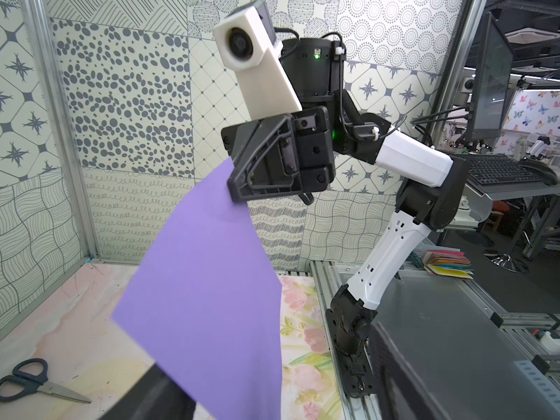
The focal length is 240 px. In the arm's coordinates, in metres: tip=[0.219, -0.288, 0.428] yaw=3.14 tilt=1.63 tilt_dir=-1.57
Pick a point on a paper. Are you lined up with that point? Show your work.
Paper: pixel (191, 328)
Spot straight below the gripper: below the picture
Error right in the picture ≈ -0.036 m
Error up in the picture ≈ -0.004 m
Picture right, in the arm's axes = (cos(yaw), sin(yaw)) = (cos(3.14), sin(3.14)) = (-1.000, 0.002)
Picture up, in the arm's axes = (-sin(yaw), cos(yaw)) = (-0.002, -1.000)
Move = error right · picture right + error up · picture up = -0.036 · (-1.000, 0.002) + (-0.004) · (-0.002, -1.000) = (0.036, 0.004) m
New position = tip + move = (0.219, -0.288) + (0.036, 0.004) = (0.255, -0.284) m
Distance to move = √(0.036² + 0.004²) = 0.036 m
Lined up (within 0.02 m)? 0.036 ≥ 0.02, so no
